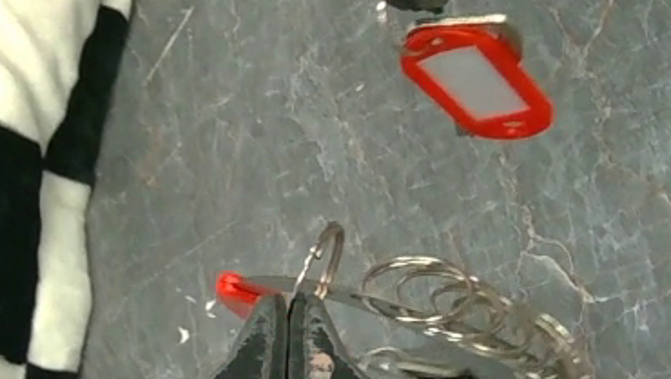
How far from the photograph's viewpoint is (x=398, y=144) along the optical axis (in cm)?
44.1

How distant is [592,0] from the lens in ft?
1.345

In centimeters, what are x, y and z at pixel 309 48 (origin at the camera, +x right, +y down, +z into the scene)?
(-1.8, -9.1, 50.8)

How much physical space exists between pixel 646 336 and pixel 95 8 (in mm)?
450

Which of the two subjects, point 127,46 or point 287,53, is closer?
point 287,53

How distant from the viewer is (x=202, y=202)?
0.507 meters

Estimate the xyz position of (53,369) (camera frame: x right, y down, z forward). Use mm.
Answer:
(-180, 114, 487)

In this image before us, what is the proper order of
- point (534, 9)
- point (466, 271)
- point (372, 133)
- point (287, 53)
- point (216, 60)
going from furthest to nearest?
point (216, 60), point (287, 53), point (372, 133), point (534, 9), point (466, 271)

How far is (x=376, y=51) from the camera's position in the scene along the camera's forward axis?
475mm

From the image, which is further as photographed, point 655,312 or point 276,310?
point 655,312

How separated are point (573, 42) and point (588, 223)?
9.9 centimetres

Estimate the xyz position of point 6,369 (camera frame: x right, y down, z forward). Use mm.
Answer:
(-199, 109, 462)

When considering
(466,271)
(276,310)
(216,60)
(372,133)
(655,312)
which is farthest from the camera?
(216,60)

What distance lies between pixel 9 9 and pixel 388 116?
28.0 centimetres

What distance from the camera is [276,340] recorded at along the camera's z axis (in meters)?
0.119

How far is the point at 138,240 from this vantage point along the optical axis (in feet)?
1.726

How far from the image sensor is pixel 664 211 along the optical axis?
351mm

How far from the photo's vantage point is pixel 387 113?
17.84 inches

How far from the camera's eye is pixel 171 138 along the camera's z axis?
54.6 cm

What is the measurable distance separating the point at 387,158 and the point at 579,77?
4.31 inches

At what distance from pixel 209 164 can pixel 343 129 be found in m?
0.103

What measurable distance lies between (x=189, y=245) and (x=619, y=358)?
0.889ft

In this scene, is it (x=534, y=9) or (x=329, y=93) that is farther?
(x=329, y=93)
